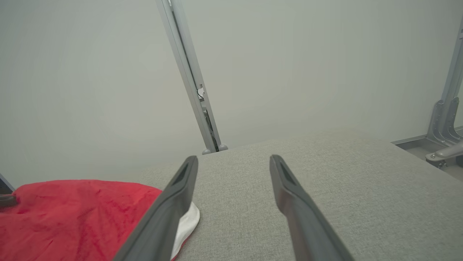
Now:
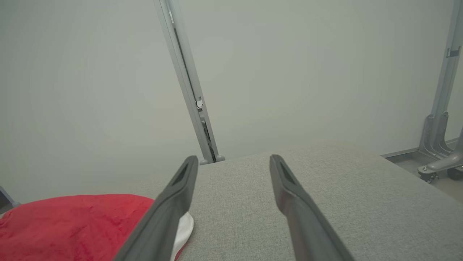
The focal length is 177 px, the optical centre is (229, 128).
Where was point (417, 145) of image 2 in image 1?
[425, 132]
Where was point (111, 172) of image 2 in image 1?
[115, 163]
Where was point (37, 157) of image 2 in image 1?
[40, 149]
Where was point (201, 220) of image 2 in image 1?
[205, 210]
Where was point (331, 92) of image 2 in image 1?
[338, 78]
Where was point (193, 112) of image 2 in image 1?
[194, 101]
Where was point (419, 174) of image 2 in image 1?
[427, 161]
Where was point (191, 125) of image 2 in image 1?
[193, 115]
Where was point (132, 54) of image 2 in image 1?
[130, 41]
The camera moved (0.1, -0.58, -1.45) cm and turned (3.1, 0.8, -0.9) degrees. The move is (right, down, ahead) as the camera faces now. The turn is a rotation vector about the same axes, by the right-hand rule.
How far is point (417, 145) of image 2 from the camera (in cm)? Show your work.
In image 1: (425, 132)
Lens distortion: too large to triangulate
Estimated depth ≈ 81.0 cm
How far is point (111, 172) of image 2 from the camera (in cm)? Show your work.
In image 1: (115, 163)
Lens distortion: small
With the camera's turn undone = (115, 163) rotated by (-3.1, -0.8, 0.9) degrees = (109, 172)
Shift in x = 109 - 111 = -2 px, too small to triangulate
Estimated depth ≈ 75.8 cm
